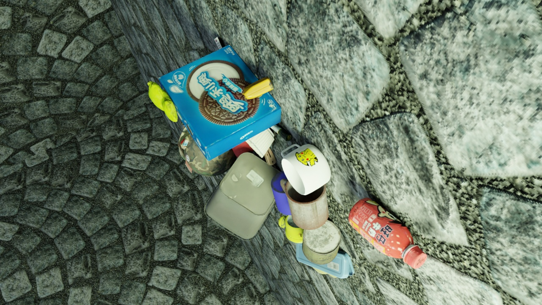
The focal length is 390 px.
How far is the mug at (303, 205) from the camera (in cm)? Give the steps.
Endpoints: (280, 181), (324, 223)
True size ≈ 13.9 cm
Size in pixels = √((324 − 280)² + (223 − 181)²) = 61 px
Depth = focal length × true size ÷ size in pixels = 390 × 13.9 ÷ 61 = 88.9 cm
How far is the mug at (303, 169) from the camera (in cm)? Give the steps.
Endpoints: (291, 145), (318, 189)
True size ≈ 10.8 cm
Size in pixels = √((318 − 291)² + (189 − 145)²) = 52 px
Depth = focal length × true size ÷ size in pixels = 390 × 10.8 ÷ 52 = 81.0 cm
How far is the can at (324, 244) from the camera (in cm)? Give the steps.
Endpoints: (327, 219), (327, 263)
True size ≈ 10.6 cm
Size in pixels = 263 − 219 = 44 px
Depth = focal length × true size ÷ size in pixels = 390 × 10.6 ÷ 44 = 94.0 cm
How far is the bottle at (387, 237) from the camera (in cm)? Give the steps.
Endpoints: (353, 205), (422, 264)
True size ≈ 15.0 cm
Size in pixels = √((422 − 353)² + (264 − 205)²) = 91 px
Depth = focal length × true size ÷ size in pixels = 390 × 15.0 ÷ 91 = 64.3 cm
